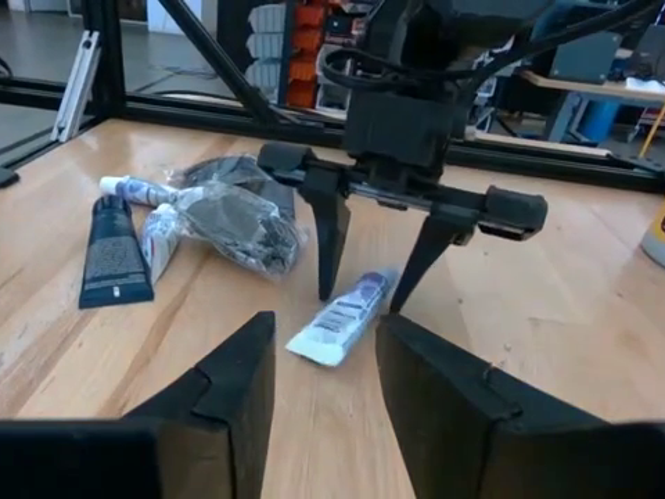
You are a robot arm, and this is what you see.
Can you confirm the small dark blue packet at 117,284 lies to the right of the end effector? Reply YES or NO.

NO

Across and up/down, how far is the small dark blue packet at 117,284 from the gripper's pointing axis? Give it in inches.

4.6 inches to the left, 2.6 inches down

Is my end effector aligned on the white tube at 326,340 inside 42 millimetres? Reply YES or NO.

NO

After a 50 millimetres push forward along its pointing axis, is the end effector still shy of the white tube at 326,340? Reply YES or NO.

YES

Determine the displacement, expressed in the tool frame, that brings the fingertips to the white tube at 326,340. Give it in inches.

0.6 inches to the right, 3.3 inches down, 5.2 inches forward

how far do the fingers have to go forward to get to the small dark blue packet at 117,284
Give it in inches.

6.7 inches

